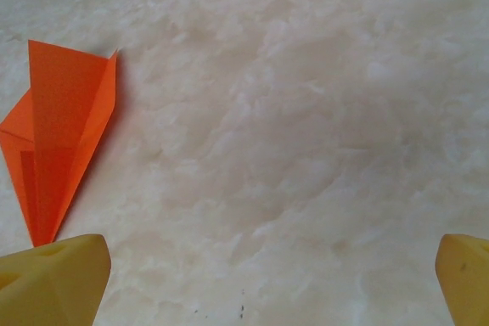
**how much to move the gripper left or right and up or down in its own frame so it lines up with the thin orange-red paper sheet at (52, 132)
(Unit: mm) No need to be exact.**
192 to the left, then 59 down

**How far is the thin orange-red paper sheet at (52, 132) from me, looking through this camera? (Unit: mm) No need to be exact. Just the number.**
290

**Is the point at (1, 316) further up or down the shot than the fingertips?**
down

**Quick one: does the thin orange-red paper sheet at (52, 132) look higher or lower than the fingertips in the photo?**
higher

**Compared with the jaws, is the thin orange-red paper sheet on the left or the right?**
left

